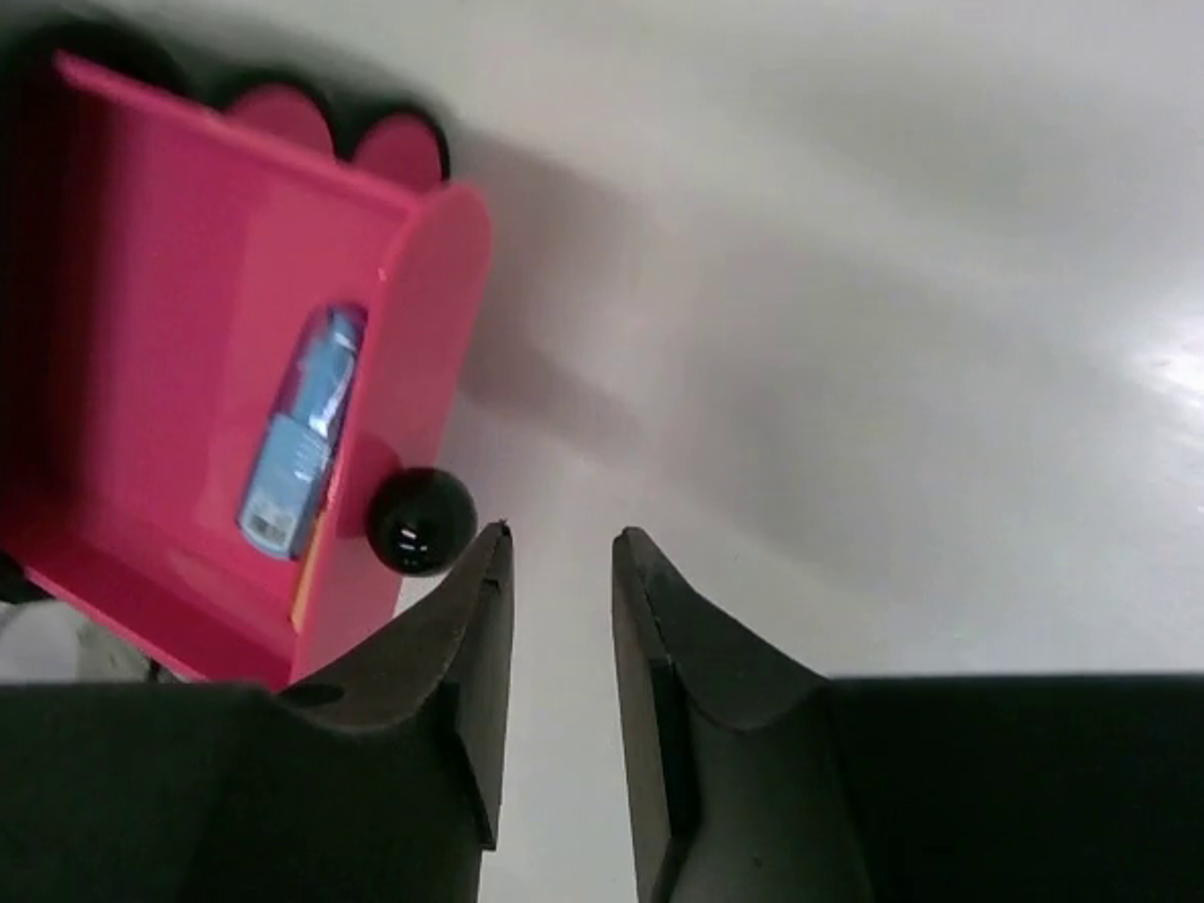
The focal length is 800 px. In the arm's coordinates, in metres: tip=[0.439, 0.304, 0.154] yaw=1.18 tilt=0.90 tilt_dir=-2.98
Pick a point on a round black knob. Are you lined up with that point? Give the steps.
Round black knob: pixel (422, 525)
Going straight down, the gripper lands at: (816, 438)
Offset right in the image ≈ -0.069 m
Offset up in the image ≈ -0.014 m
Image right, in the arm's axes = (cos(yaw), sin(yaw)) = (cos(1.18), sin(1.18)) = (0.381, 0.925)
Image up, in the arm's axes = (-sin(yaw), cos(yaw)) = (-0.925, 0.381)
Move = offset right × image right + offset up × image up = -0.069 × (0.381, 0.925) + (-0.014) × (-0.925, 0.381) = (-0.013, -0.069) m
New position = tip + move = (0.439, 0.304) + (-0.013, -0.069) = (0.426, 0.235) m
Distance to move = √((-0.013)² + (-0.069)²) = 0.070 m
Lined up (within 0.02 m)? 0.070 ≥ 0.02, so no
